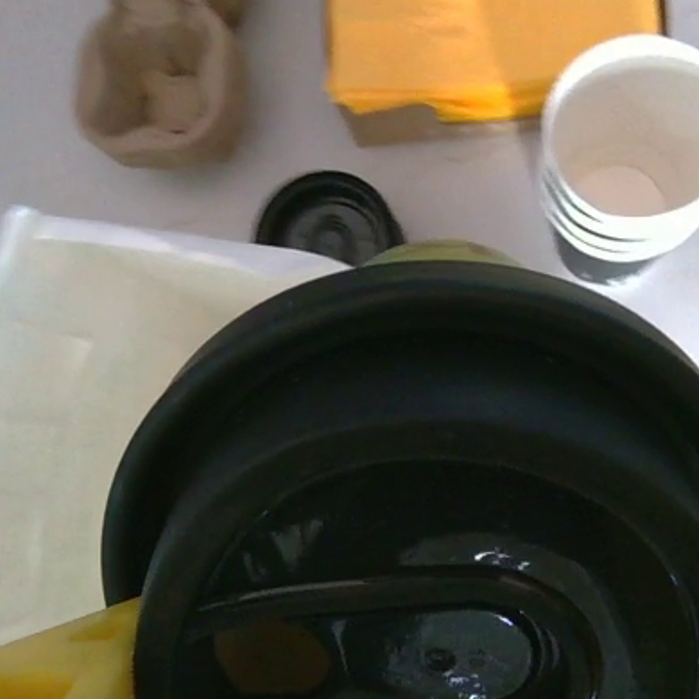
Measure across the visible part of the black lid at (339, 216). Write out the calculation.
True size ≈ 8.3 cm
Edges: (270, 200), (402, 231)
Apparent size = √((402 - 270)² + (231 - 200)²) = 136 px
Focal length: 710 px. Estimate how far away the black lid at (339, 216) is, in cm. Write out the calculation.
Distance from the camera = focal length × true size / apparent size = 710 × 8.3 / 136 = 43.3 cm
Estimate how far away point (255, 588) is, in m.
0.075
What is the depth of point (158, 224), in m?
0.515
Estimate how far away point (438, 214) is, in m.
0.485
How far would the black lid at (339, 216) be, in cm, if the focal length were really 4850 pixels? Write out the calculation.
Distance from the camera = focal length × true size / apparent size = 4850 × 8.3 / 136 = 296.0 cm
